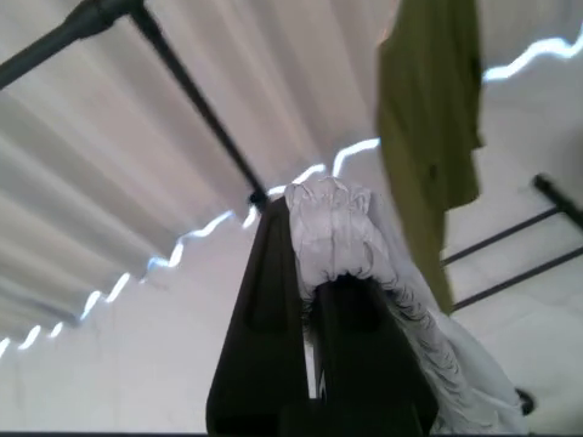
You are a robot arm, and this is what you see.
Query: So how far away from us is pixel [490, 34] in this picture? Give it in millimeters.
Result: 1456 mm.
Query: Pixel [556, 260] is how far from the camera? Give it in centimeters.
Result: 118.4 cm.
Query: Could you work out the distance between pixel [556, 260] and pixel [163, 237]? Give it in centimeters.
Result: 138.6 cm.
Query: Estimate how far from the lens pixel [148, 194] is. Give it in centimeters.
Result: 147.0 cm.
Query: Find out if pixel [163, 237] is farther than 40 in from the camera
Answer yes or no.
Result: Yes.
